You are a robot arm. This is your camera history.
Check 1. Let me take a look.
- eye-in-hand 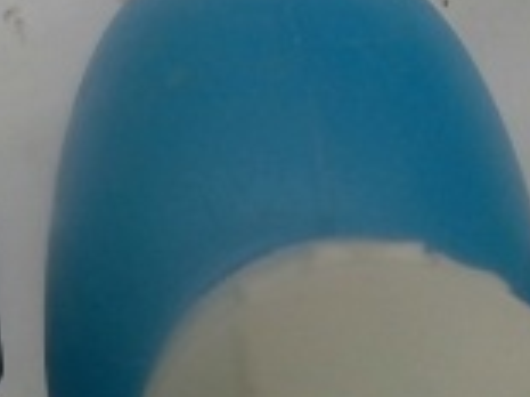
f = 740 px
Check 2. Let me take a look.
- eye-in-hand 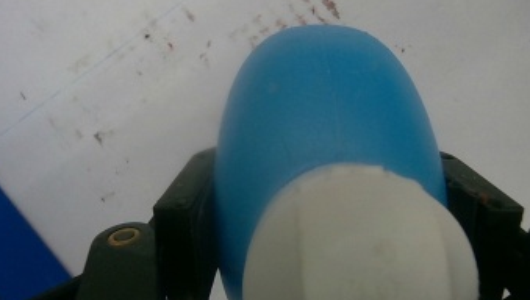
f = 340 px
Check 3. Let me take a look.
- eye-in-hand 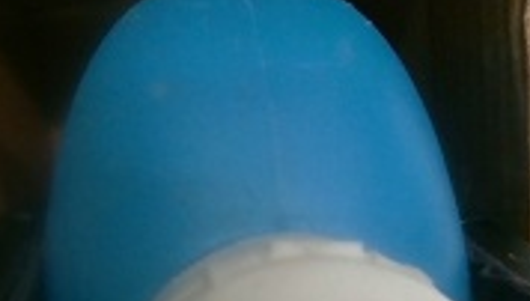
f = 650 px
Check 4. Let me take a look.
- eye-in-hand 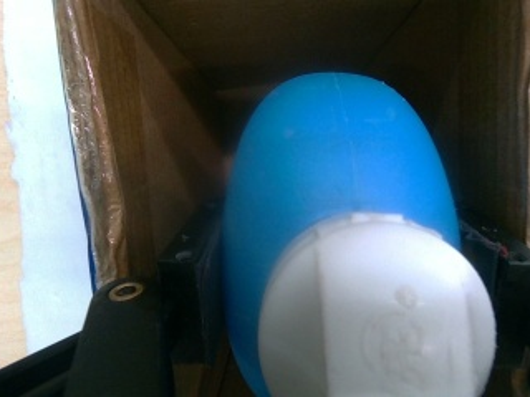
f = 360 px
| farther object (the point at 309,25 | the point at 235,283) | The point at 309,25. |
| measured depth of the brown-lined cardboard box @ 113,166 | 8 cm. |
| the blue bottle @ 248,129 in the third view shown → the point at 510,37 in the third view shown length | 5 cm. |
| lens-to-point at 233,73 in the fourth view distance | 20 cm. |
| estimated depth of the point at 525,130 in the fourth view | 7 cm. |
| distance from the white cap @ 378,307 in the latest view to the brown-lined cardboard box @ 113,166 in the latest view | 6 cm. |
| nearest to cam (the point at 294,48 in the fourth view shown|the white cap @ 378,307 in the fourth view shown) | The white cap @ 378,307 in the fourth view shown. |
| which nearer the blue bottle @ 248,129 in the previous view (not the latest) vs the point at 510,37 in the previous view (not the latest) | The blue bottle @ 248,129 in the previous view (not the latest). |
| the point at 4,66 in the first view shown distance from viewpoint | 22 cm. |
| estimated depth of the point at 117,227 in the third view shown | 7 cm. |
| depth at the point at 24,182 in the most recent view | 26 cm. |
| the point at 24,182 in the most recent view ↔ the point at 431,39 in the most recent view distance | 26 cm. |
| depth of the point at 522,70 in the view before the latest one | 10 cm. |
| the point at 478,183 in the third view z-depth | 9 cm. |
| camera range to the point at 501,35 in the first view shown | 24 cm. |
